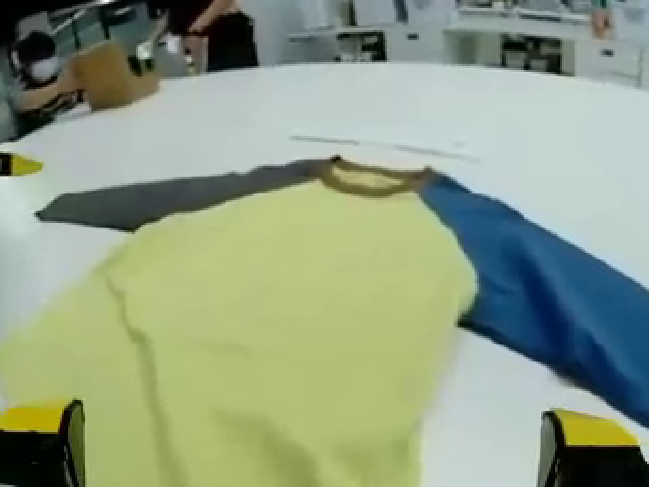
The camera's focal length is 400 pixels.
depth of the spot at pixel (x=525, y=59)
Give it in cm. -> 393.3
How far does the spot at pixel (x=161, y=27) lie from the point of view of this shot (cm)? -> 148.3
Find the distance between the spot at pixel (x=242, y=333) and the camera. Give it in cm. -> 25.9
Please determine whether the spot at pixel (x=563, y=216) is closer to the camera than the spot at pixel (x=119, y=140). -> Yes
Relative to the camera, is the spot at pixel (x=500, y=189) farther off than the spot at pixel (x=36, y=325)? -> Yes
Could you tell me how far apart the spot at pixel (x=563, y=216) and the spot at pixel (x=36, y=325) really are (cm)? -> 50.1
